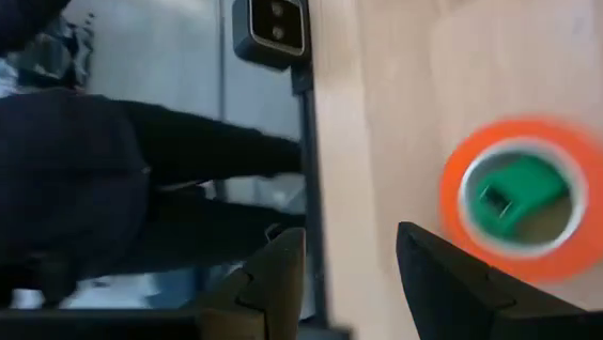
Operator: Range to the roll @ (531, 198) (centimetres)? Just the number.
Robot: 11.5
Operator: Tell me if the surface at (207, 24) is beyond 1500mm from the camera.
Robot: yes
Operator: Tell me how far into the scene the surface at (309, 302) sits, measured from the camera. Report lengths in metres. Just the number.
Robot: 0.238
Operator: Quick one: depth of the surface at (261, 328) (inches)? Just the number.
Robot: 2.2
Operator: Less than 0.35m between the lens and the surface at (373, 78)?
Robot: yes
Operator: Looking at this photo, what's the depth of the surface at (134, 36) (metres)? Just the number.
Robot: 3.568
